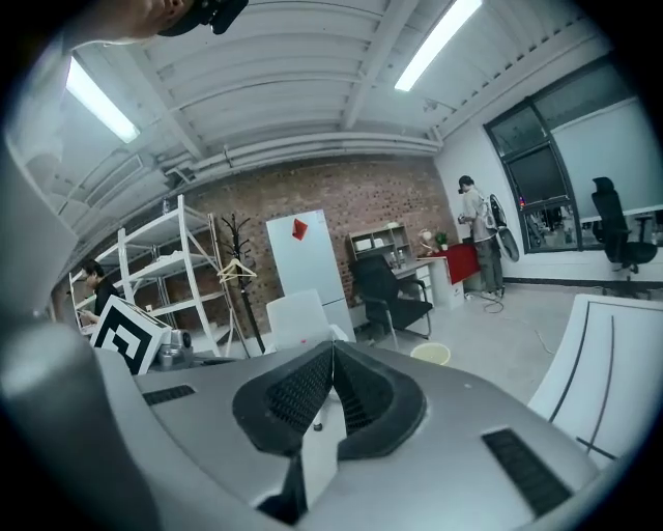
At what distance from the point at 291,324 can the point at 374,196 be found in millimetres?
1975

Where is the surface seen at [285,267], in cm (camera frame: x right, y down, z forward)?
(-39.1, 0.8, 128.1)

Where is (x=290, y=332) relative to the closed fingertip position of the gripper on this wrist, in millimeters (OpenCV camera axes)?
(-317, 463, 1040)

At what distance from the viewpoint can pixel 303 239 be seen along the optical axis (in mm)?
1312

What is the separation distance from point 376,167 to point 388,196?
50.6 cm

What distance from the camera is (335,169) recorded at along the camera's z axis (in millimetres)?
2007

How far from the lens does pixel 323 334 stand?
119.1 cm

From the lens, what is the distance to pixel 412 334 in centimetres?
154.3

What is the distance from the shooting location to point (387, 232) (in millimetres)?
2091

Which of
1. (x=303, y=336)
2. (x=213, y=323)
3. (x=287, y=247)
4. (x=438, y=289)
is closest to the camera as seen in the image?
(x=303, y=336)

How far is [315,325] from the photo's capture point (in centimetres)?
119.1

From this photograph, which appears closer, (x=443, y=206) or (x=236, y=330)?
(x=236, y=330)

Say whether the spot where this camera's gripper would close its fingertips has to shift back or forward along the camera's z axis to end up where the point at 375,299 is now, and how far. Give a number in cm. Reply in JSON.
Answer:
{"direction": "forward", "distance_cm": 115.1}

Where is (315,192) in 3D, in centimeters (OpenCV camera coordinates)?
(-22.0, -97.2, 194.7)

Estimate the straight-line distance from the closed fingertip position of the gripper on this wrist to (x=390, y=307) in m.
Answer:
1.530

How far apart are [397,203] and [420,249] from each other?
791 mm

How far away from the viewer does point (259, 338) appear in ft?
4.701

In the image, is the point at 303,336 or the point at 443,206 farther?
the point at 443,206

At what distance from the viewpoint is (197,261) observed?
4.857ft

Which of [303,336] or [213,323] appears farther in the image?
[213,323]

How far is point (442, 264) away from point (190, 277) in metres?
2.654

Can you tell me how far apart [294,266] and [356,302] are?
1.102 metres

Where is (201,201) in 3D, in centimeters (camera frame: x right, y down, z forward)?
(-172.4, -85.1, 163.2)

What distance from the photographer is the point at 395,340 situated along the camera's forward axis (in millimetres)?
1156

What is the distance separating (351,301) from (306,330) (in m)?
0.978

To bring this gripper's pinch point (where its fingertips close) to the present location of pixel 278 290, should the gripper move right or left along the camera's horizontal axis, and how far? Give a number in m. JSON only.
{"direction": "left", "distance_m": 0.654}

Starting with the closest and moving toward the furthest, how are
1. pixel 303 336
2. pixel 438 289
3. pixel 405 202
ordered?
1. pixel 303 336
2. pixel 438 289
3. pixel 405 202
